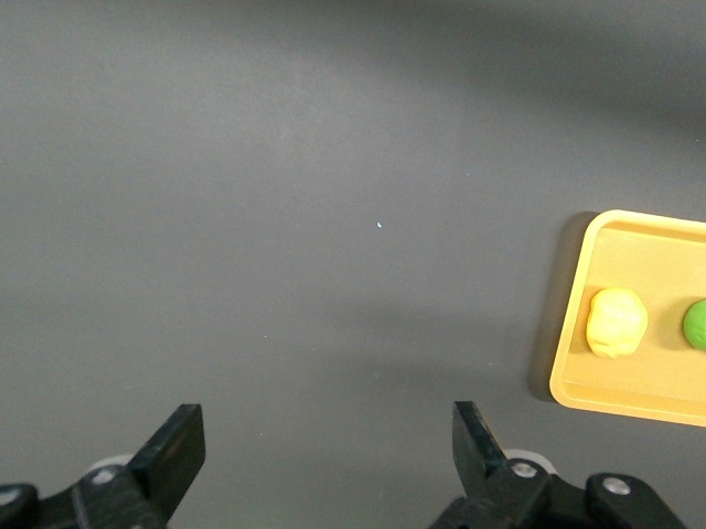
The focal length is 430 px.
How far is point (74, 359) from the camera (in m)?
0.591
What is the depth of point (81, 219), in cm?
55.8
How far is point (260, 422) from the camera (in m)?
0.603
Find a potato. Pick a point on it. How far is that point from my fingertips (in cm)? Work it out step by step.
Where the fingertips would meet: at (329, 430), depth ≈ 16.4 cm
Potato: at (616, 323), depth ≈ 52.2 cm
Ahead = object depth - fingertip depth = 52.2 - 16.4 = 35.8 cm
Right of the fingertips ≈ 33.0 cm
Down from the fingertips ≈ 0.5 cm
Total distance = √(ahead² + right² + down²) = √(35.8² + 33.0² + 0.5²) = 48.7 cm
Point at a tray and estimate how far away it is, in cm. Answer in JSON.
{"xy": [574, 331], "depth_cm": 56.9}
